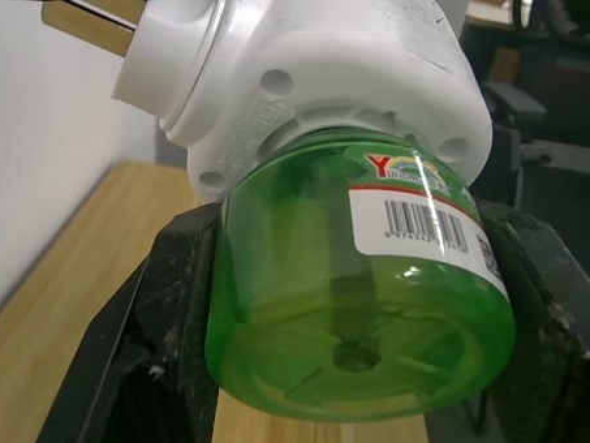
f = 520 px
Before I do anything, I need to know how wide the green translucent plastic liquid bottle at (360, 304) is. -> 3.8 centimeters or so.
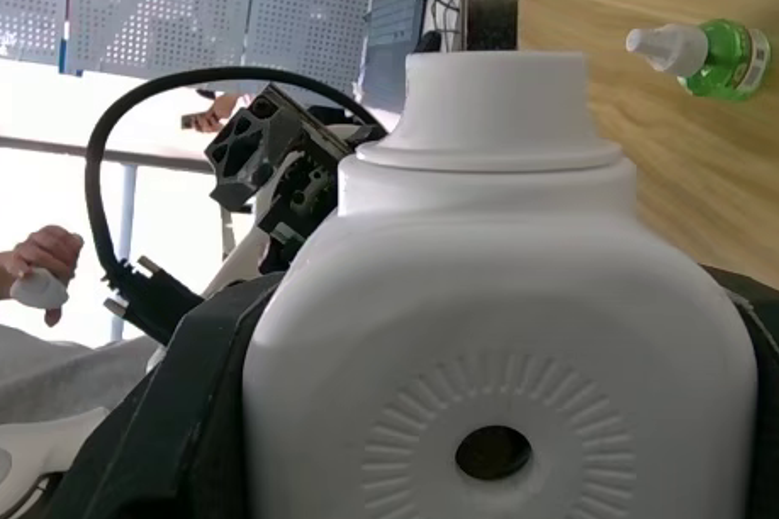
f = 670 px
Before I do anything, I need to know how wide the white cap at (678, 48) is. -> 2.5 centimeters or so.
